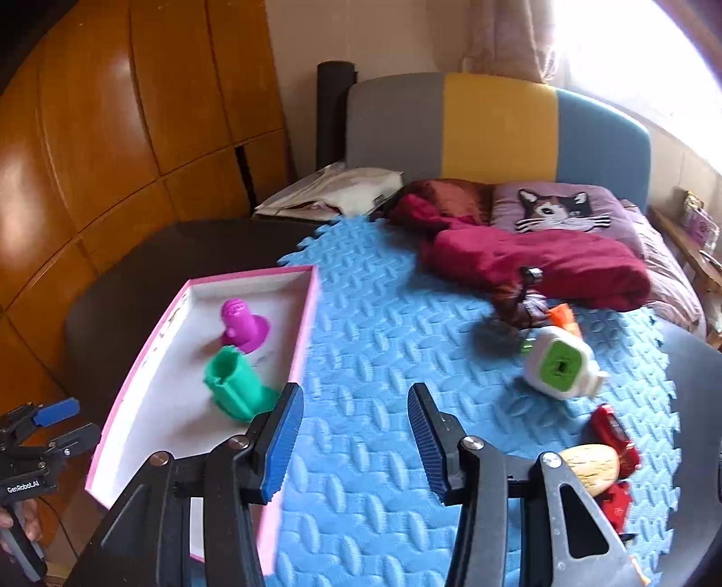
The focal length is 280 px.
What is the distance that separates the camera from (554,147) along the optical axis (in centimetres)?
56.3

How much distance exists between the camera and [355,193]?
622mm

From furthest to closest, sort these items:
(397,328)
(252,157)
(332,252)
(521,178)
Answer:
(252,157)
(521,178)
(332,252)
(397,328)

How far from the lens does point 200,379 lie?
0.24m

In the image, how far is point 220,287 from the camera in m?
0.33

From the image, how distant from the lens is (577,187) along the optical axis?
1.719 ft

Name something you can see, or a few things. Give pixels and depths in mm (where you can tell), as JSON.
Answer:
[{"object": "wood-panelled wardrobe", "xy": [113, 136]}, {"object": "red toy car", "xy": [614, 436]}, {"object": "crumpled dark red cloth", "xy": [543, 263], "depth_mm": 267}, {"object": "cat-face cushion", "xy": [555, 208], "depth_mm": 518}]

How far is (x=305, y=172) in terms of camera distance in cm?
138.9

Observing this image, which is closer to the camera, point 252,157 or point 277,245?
point 277,245

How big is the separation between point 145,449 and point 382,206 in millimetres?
709

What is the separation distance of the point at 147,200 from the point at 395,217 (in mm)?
915

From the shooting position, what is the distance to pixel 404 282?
1.067 ft

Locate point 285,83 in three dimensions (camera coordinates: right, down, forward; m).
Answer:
(-0.361, -1.212, 1.038)

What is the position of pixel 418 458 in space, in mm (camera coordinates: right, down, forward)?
(46, 104, 178)

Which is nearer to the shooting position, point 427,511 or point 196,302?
point 427,511

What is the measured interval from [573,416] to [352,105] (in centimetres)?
112.0

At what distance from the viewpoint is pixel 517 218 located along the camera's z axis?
22.34 inches

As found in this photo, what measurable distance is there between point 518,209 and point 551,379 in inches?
22.86
